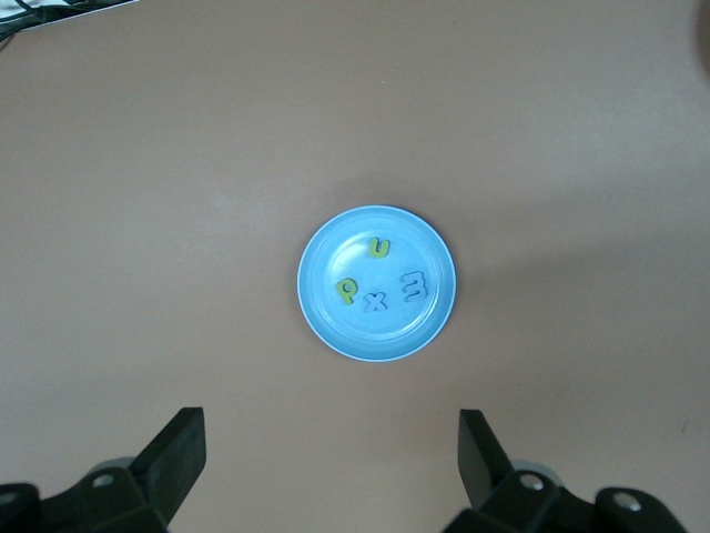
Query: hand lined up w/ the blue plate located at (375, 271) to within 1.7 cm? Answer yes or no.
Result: No.
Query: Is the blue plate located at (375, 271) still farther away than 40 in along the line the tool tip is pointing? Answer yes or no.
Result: No.
